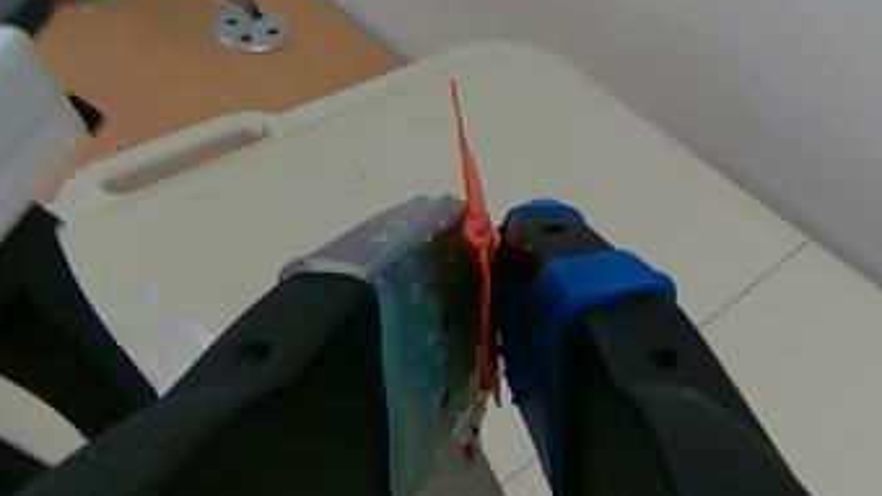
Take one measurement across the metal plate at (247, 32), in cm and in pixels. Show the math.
True size ≈ 7.1 cm
Opposite edges: (214, 32), (286, 32)
Size in pixels = 286 - 214 = 72 px
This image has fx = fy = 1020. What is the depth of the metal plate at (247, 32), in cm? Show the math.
Distance = focal length * true size / size in pixels = 1020 * 7.1 / 72 = 100.6 cm
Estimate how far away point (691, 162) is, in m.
0.677
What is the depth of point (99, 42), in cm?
96.4
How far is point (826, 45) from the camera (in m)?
0.733
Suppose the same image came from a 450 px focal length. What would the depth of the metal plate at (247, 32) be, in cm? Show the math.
Distance = focal length * true size / size in pixels = 450 * 7.1 / 72 = 44.4 cm
